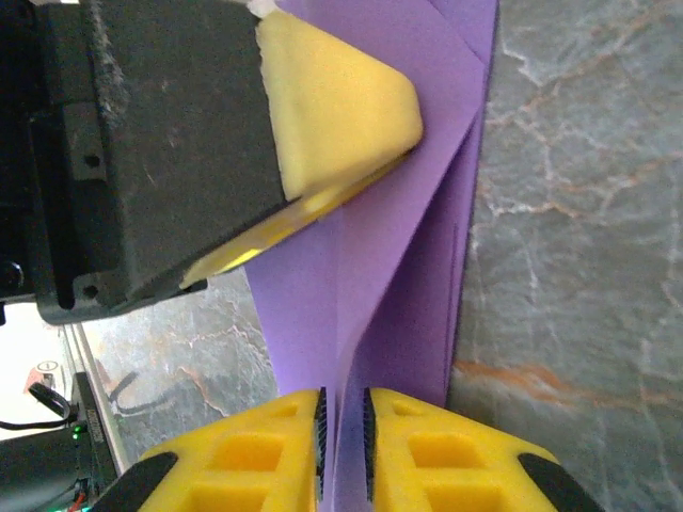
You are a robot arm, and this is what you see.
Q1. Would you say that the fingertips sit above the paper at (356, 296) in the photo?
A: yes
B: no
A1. B

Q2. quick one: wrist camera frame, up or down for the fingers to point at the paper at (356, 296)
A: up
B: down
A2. A

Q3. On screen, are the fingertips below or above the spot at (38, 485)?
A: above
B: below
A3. A

